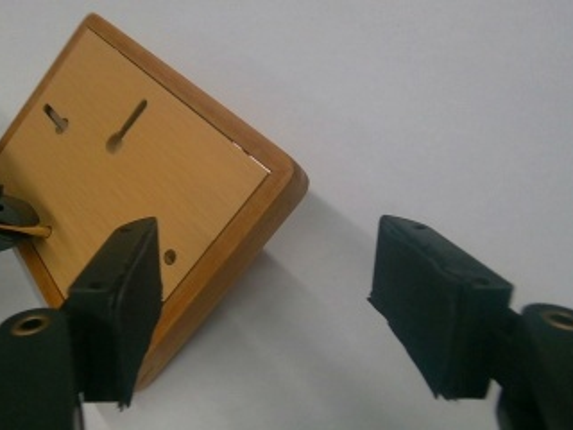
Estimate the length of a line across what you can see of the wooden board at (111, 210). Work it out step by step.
True size ≈ 11.8 cm
Edge pixels: (45, 294), (204, 94)
Size in the image = sqrt((204 - 45)^2 + (294 - 94)^2) = 256 px
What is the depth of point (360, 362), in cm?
16.2
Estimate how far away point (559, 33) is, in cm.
24.5
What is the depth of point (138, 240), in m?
0.086
